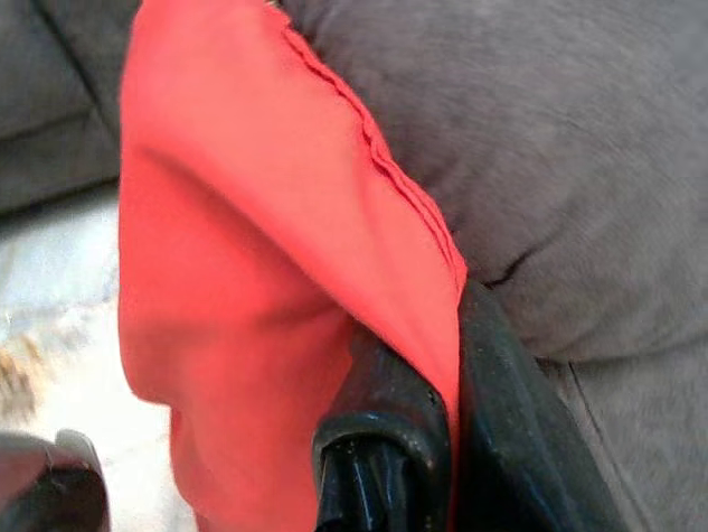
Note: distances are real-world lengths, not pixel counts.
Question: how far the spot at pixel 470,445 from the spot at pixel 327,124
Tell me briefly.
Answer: About 6.4cm, straight-line.

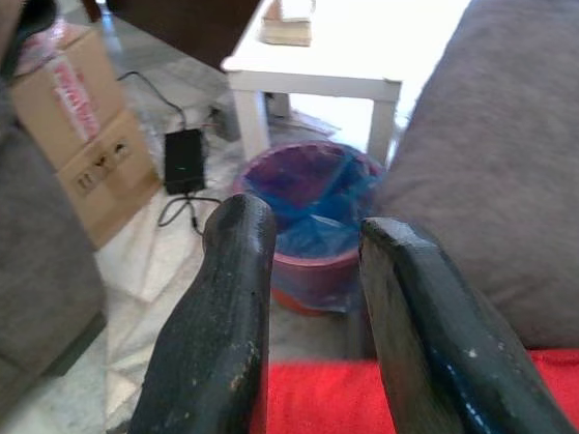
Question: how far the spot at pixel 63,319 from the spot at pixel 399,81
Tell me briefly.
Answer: About 68.5cm, straight-line.

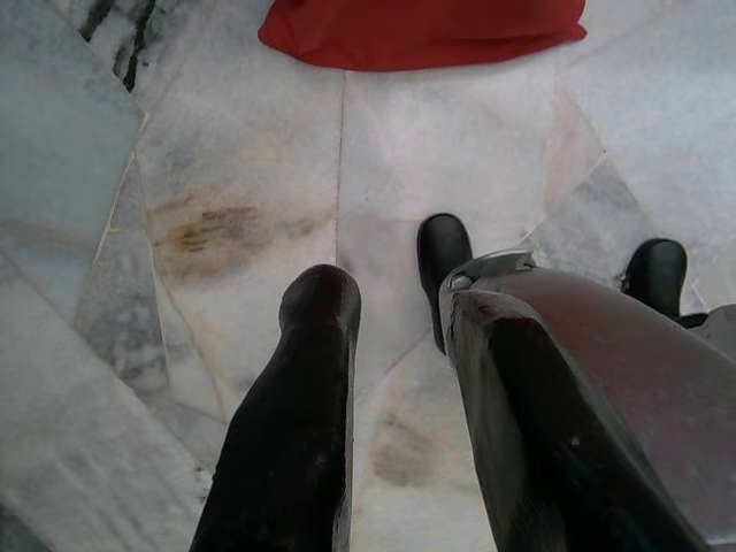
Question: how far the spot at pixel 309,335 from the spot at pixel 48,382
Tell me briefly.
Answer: About 77.2cm, straight-line.

